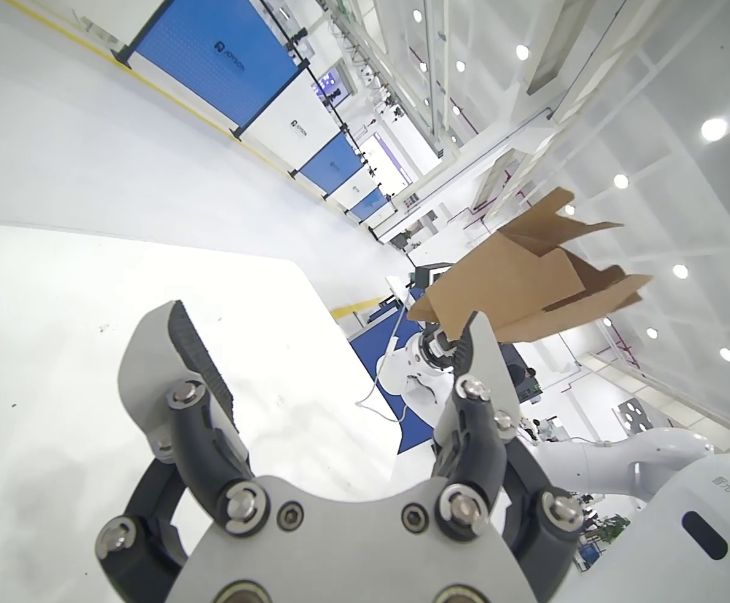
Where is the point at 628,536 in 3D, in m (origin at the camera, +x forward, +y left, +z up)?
(0.368, -0.365, -0.322)

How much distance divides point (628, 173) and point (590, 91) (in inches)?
52.15

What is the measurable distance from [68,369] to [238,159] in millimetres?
3304

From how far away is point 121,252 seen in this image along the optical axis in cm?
37.3

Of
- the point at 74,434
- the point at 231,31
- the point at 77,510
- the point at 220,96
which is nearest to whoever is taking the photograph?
the point at 77,510

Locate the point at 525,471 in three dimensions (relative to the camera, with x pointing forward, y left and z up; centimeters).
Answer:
(8.1, -4.6, -4.8)

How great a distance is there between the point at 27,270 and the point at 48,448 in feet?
0.597

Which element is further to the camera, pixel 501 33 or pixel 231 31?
pixel 501 33

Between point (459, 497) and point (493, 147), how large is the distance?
643.9cm

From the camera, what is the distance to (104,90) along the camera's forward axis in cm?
169.3

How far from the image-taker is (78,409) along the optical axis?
23.7cm

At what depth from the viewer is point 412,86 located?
21.292ft

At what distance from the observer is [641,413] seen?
5.655m

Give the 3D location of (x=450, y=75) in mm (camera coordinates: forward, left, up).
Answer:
(5895, -1711, 4508)

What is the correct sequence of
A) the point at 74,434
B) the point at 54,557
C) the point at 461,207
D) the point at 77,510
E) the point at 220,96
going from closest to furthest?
1. the point at 54,557
2. the point at 77,510
3. the point at 74,434
4. the point at 220,96
5. the point at 461,207

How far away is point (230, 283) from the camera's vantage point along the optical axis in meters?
0.546

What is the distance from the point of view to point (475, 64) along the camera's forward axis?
525.0 cm

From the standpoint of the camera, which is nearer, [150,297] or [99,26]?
[150,297]

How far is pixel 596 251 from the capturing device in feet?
19.247

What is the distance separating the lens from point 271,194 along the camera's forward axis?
325.7cm

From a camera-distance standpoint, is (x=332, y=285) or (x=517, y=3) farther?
(x=517, y=3)

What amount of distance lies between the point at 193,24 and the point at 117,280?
9.821 feet

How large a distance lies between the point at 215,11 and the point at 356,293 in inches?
117.27
